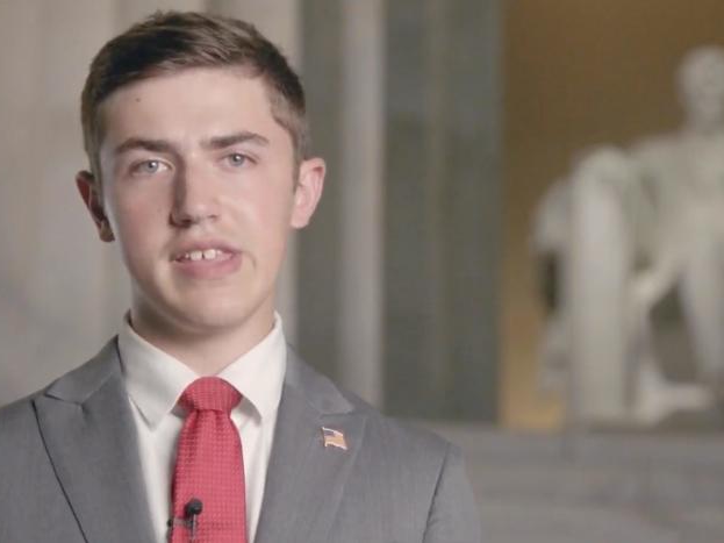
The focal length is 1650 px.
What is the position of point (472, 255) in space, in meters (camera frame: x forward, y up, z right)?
(10.31, 0.10, 0.69)

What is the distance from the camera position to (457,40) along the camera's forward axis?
1030cm

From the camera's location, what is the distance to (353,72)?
7.59m

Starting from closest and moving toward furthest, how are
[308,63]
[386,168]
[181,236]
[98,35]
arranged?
[181,236] → [98,35] → [308,63] → [386,168]

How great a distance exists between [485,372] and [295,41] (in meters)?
4.22

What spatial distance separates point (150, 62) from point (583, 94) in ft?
37.2

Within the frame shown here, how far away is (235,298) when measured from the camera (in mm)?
1298

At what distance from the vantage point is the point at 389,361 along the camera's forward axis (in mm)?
9424

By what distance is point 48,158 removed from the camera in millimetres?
5611

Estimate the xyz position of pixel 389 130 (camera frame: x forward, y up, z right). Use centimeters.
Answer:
(977, 83, 16)

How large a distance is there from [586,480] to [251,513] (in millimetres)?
3501

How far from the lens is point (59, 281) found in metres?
5.50

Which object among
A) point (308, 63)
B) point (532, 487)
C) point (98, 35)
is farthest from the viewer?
point (308, 63)

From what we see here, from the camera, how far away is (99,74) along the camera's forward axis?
4.36 ft

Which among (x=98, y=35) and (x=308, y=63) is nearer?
(x=98, y=35)

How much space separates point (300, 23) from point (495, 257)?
3138mm

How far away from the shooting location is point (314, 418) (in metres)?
1.39

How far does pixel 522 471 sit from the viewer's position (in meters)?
4.90

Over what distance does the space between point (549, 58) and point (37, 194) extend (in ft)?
24.3

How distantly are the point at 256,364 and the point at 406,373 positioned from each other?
809 cm

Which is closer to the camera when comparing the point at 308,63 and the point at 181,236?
the point at 181,236

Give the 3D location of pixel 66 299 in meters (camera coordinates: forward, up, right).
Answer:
(5.49, -0.09, -0.97)
